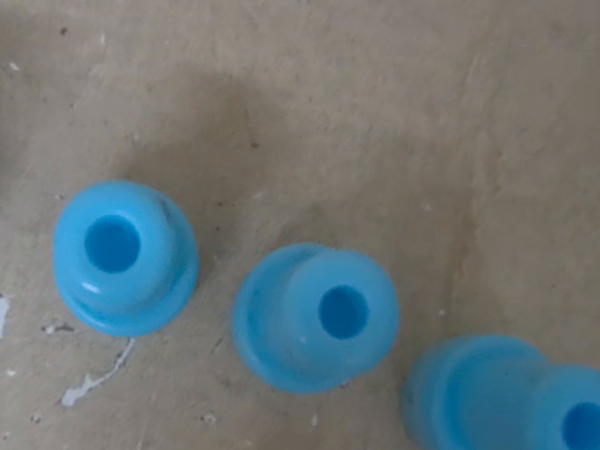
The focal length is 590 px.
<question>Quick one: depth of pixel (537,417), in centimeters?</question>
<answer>9.5 cm</answer>
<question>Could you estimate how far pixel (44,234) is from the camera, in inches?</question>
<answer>4.5 in</answer>
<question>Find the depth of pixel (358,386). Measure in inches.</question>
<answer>4.9 in</answer>
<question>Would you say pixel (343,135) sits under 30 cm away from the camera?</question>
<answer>Yes</answer>
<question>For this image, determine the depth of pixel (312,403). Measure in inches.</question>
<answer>4.8 in</answer>
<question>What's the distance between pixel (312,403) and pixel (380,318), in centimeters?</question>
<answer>4.0 cm</answer>
